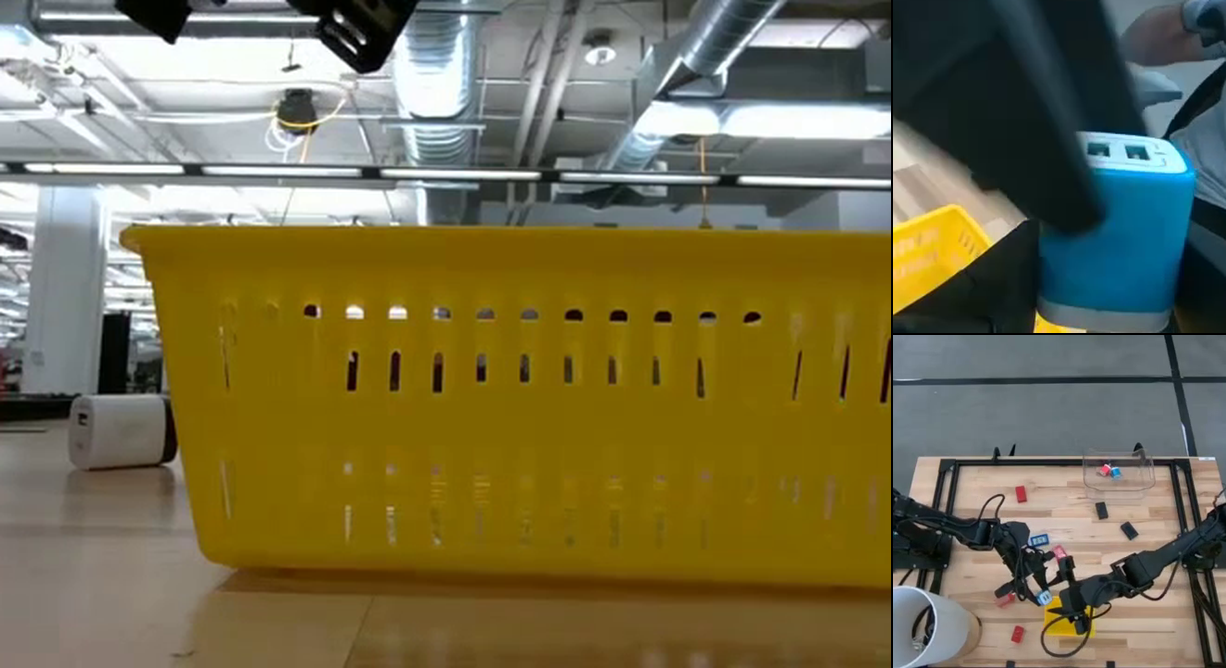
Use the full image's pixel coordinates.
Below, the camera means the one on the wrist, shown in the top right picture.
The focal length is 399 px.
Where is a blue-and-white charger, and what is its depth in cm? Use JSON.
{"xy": [1116, 231], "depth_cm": 8.2}
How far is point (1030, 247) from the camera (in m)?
0.09
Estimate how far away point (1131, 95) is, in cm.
12.2
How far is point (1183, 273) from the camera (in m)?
0.09
